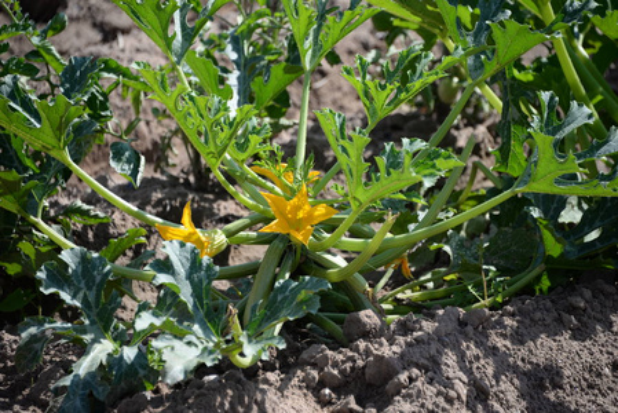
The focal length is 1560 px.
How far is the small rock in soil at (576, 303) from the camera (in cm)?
249.8
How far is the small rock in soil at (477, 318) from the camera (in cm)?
242.1
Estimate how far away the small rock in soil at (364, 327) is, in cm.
238.0
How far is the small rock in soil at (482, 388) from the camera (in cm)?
230.8
